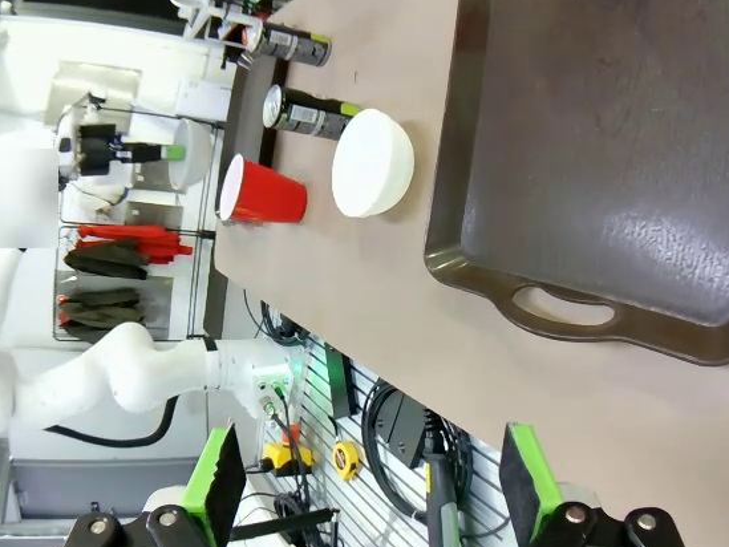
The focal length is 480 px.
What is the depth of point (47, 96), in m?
3.07
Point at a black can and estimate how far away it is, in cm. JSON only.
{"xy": [295, 110], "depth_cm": 52.7}
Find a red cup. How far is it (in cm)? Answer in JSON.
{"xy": [259, 195], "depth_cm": 65.0}
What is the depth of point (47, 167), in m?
0.62
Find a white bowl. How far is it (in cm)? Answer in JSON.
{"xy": [375, 153], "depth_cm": 45.8}
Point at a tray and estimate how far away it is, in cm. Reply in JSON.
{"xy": [607, 170], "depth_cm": 29.2}
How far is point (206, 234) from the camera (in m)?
4.20
